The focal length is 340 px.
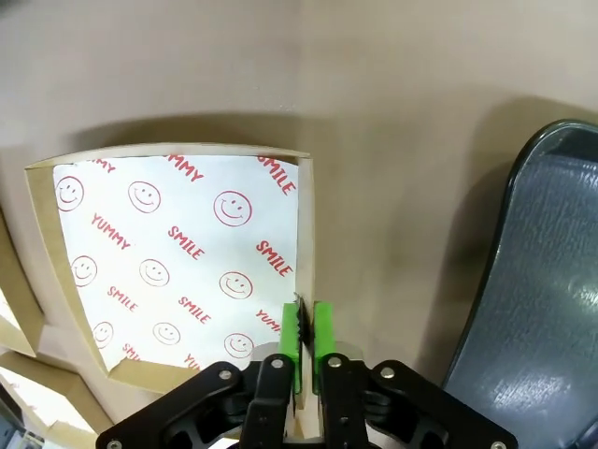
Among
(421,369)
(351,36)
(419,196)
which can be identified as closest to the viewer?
(351,36)

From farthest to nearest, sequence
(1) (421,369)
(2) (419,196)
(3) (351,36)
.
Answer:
(1) (421,369) > (2) (419,196) > (3) (351,36)

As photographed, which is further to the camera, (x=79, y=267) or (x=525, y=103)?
(x=79, y=267)

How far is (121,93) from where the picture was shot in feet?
0.412

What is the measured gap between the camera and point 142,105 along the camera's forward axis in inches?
5.05

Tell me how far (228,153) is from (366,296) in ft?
0.317

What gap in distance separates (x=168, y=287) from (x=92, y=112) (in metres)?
0.097

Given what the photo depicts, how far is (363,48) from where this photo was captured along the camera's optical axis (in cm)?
11.4

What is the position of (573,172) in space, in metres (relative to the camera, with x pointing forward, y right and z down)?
(0.125, 0.129, -0.028)

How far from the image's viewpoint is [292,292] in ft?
0.546

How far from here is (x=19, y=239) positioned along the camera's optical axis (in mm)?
170

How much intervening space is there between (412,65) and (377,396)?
11.6cm

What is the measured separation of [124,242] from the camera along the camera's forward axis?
155mm

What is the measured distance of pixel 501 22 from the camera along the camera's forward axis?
0.101m

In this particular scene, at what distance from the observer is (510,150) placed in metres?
0.127

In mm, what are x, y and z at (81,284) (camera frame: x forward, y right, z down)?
(159, -123, 29)

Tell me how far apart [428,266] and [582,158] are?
9.5 cm

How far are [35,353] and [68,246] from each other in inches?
4.72

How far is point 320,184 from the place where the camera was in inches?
5.58

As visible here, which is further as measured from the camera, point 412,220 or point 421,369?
point 421,369

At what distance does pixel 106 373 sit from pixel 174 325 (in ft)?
0.210

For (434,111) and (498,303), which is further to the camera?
(498,303)

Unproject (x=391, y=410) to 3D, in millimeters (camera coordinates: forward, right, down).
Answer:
(88, 26, 52)
